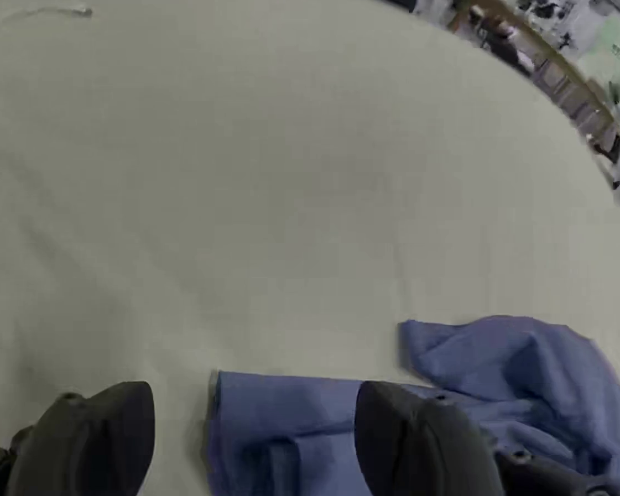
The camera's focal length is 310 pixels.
What's the camera's distance to pixel (74, 383)? Round it. Approx. 10 centimeters
how far away is pixel (287, 47) from the camera in this shot
Round it. Approx. 28 centimeters
Does pixel (141, 99) lie beyond 30 centimeters of the camera? No
Which is at less depth: pixel (327, 78) or pixel (363, 175)? Pixel (363, 175)
What distance is pixel (409, 188) from the camera at? Round it. Approx. 23 centimeters
depth of pixel (366, 139)
Round it. Approx. 24 centimeters
Please compute the straight-line distance between pixel (366, 139) and pixel (327, 78). Round it. Approx. 8 centimeters
Kindly provide the distance between pixel (287, 47) and pixel (363, 175). Round it. Approx. 17 centimeters
